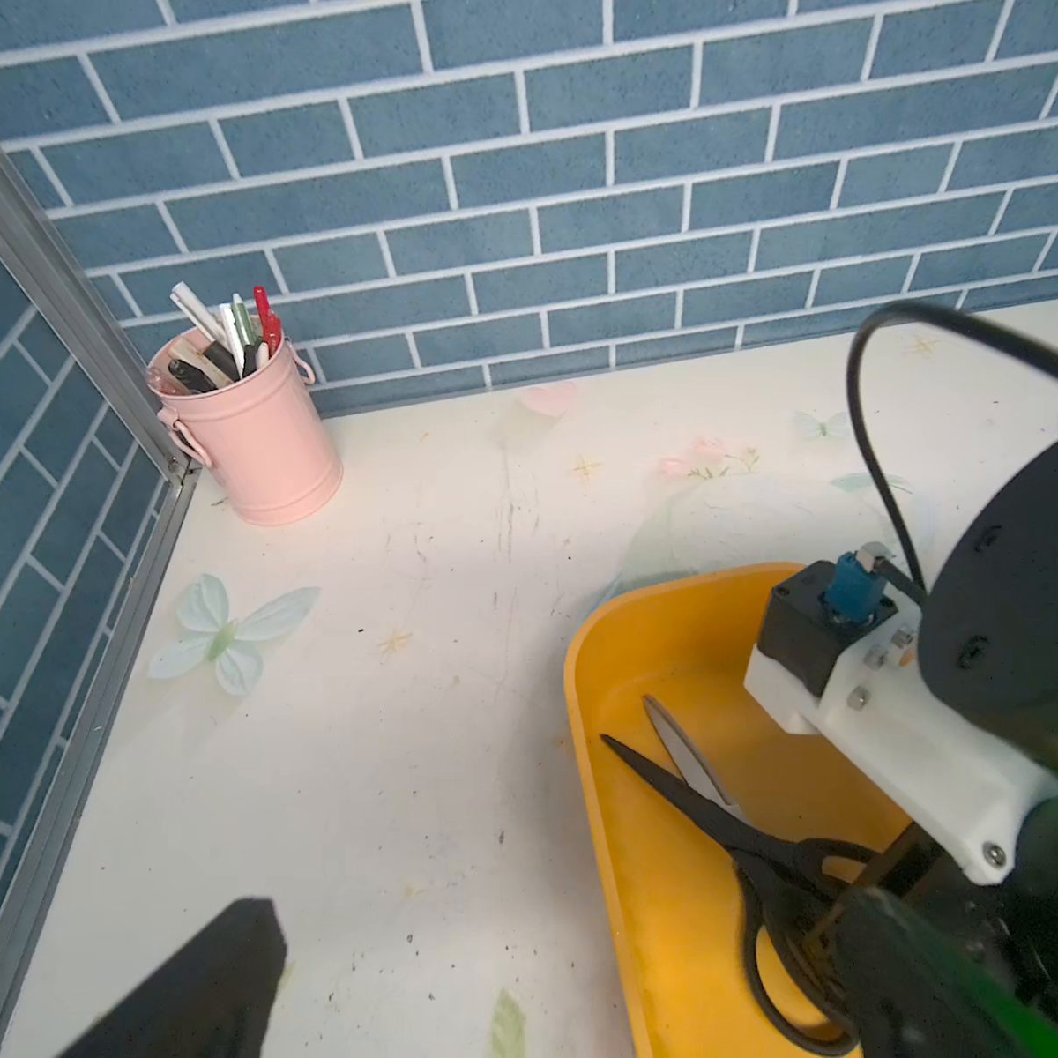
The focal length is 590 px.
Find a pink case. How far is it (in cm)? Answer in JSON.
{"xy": [250, 431], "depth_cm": 42.5}
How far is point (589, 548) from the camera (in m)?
0.429
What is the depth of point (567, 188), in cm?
47.0
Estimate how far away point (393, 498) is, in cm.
48.4
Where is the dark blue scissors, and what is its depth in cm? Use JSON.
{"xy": [791, 894], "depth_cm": 26.0}
